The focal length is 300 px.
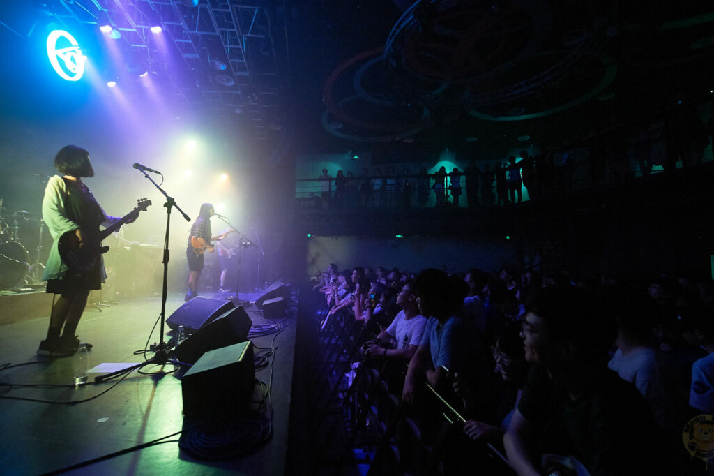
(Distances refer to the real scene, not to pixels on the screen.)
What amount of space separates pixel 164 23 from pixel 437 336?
26.9ft

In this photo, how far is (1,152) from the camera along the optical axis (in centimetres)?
621

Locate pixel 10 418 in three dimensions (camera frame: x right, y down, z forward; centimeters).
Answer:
(-202, 105, 178)

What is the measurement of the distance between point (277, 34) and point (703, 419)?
873 cm

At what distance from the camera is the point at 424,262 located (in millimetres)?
14695

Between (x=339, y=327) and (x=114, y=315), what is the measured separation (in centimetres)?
409

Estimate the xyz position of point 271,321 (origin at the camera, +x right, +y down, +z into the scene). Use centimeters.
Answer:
(-145, 142, 519)

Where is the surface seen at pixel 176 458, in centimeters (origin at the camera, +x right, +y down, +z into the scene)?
(-88, 108, 149)

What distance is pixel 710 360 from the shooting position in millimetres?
1917

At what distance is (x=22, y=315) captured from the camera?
14.7ft

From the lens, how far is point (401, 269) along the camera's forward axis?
14.9 m

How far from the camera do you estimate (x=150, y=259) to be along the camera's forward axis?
812 cm

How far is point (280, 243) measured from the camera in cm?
1241

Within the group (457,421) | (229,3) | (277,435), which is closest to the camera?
(457,421)

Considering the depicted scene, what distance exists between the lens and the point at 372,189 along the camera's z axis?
12250mm

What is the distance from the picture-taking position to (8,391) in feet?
6.91

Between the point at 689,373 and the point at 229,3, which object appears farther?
the point at 229,3

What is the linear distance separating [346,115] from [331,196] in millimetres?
3267

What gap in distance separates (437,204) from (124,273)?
33.3 feet

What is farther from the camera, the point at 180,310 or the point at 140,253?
the point at 140,253

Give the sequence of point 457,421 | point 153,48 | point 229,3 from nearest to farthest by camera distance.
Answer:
point 457,421 < point 229,3 < point 153,48

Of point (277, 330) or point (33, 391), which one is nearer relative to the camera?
point (33, 391)

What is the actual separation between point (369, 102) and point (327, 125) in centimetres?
223
